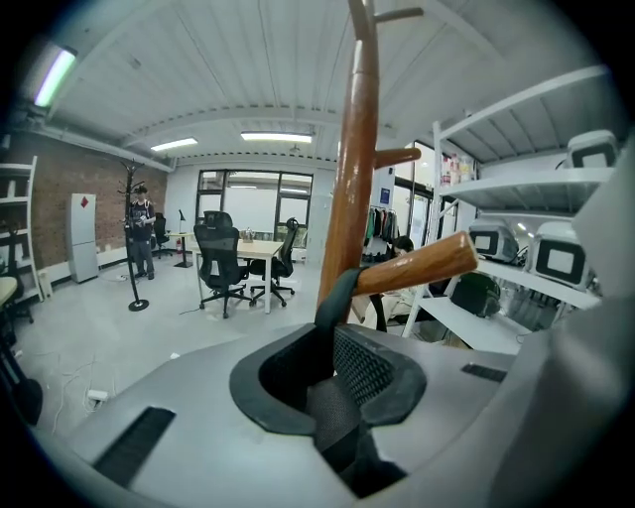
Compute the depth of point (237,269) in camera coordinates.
1.50 metres
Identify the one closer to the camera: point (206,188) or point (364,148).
point (364,148)
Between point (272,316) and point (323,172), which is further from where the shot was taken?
point (323,172)
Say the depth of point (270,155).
3.47 metres
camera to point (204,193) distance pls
3.64 metres
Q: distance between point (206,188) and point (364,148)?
5.17 metres
